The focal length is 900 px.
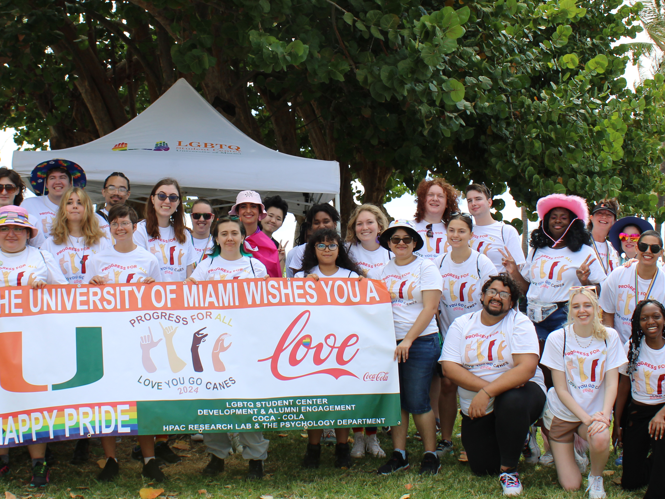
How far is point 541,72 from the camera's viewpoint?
10.9 m

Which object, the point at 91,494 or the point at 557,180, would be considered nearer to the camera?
the point at 91,494

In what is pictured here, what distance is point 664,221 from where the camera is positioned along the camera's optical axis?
626 inches

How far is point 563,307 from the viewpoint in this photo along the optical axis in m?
6.93

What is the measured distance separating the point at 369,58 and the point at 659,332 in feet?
13.4

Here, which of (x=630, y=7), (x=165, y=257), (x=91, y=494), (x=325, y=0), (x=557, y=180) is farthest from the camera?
(x=630, y=7)

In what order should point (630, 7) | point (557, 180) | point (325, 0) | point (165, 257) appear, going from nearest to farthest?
point (165, 257), point (325, 0), point (557, 180), point (630, 7)

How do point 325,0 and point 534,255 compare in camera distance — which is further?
point 325,0

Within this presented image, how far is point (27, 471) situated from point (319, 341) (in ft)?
7.25

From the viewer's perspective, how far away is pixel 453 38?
8335 millimetres

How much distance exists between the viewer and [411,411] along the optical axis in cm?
645

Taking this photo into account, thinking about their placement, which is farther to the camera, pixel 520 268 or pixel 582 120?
pixel 582 120

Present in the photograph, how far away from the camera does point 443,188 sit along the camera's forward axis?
734 cm

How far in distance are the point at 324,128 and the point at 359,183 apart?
3.42 meters

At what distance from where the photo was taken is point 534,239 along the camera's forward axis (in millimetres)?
7123

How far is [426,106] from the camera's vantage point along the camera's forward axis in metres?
9.11

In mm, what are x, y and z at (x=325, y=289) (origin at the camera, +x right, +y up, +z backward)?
(-51, -279, -6312)

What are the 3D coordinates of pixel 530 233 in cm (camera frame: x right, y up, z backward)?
(154, 13, -715)

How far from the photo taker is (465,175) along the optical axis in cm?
1130

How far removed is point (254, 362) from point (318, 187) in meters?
3.54

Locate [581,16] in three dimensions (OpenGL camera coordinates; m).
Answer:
(3.10, 2.91, -11.37)

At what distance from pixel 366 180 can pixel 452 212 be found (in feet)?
20.9

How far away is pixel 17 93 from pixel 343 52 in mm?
6667
